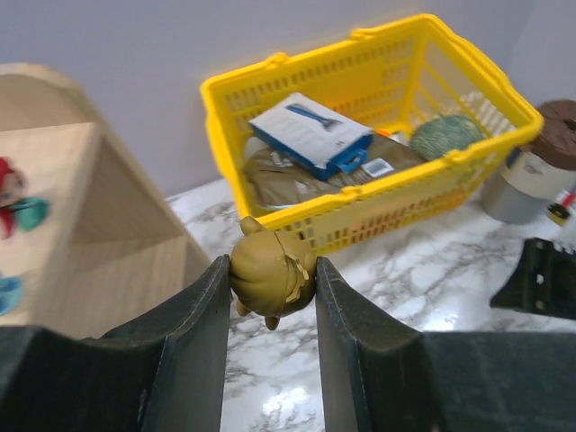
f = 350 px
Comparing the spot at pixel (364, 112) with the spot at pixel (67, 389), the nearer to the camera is the spot at pixel (67, 389).
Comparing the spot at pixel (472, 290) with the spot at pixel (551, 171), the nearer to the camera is the spot at pixel (551, 171).
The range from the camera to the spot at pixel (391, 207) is 57.3cm.
